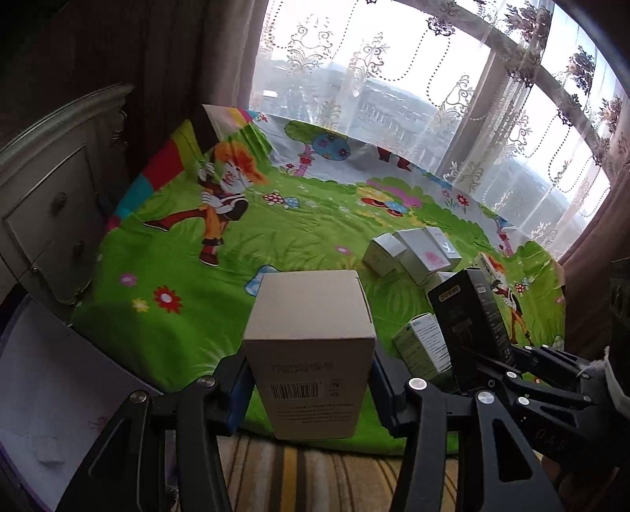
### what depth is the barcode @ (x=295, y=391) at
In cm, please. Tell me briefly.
Estimated at 10 cm.

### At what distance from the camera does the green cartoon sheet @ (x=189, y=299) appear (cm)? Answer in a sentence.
That's 24 cm.

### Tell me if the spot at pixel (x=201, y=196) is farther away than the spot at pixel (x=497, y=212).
no

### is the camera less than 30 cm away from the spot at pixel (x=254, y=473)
yes

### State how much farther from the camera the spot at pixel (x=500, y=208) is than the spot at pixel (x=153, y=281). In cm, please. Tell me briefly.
Around 38 cm, I think.

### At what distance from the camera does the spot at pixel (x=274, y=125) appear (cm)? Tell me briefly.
Estimated at 53 cm.

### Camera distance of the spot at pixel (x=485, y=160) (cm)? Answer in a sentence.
It's about 51 cm away.

